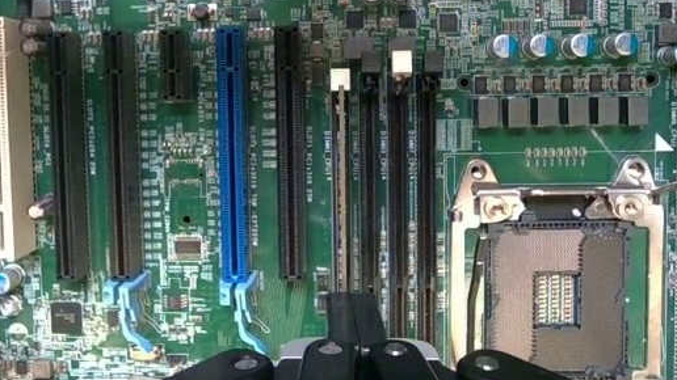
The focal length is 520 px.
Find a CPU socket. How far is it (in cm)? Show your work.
Pixel: (556, 294)
Endpoints: (448, 286), (663, 284)
Apparent size = sqrt((663 - 448)^2 + (286 - 284)^2) = 215 px
Actual size ≈ 7.8 cm
Distance from the camera = focal length * actual size / apparent size = 520 * 7.8 / 215 = 18.9 cm
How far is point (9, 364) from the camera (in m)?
0.20
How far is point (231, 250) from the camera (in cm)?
18.3
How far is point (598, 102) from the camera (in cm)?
17.9
